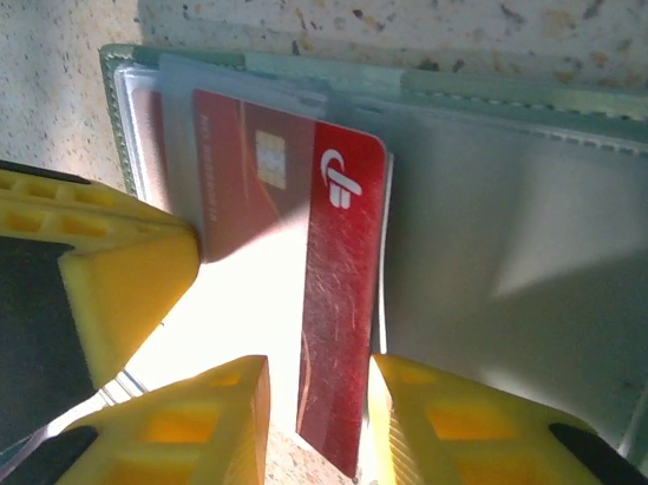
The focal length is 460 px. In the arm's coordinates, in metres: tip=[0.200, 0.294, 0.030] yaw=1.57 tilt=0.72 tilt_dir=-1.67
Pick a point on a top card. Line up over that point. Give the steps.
Top card: pixel (339, 273)
Spot straight below the gripper: (347, 354)
Gap right in the image ≈ -0.002 m
Gap up in the image ≈ 0.019 m
Image right, in the arm's axes = (cos(yaw), sin(yaw)) = (cos(1.57), sin(1.57)) = (0.001, 1.000)
Image up, in the arm's axes = (-sin(yaw), cos(yaw)) = (-1.000, 0.001)
Move = gap right × image right + gap up × image up = -0.002 × (0.001, 1.000) + 0.019 × (-1.000, 0.001) = (-0.019, -0.002) m
Goal = tip + move = (0.200, 0.294) + (-0.019, -0.002) = (0.181, 0.292) m
Distance to move = √((-0.019)² + (-0.002)²) = 0.019 m
Lined up to begin with (within 0.02 m)? 0.019 < 0.02, so yes
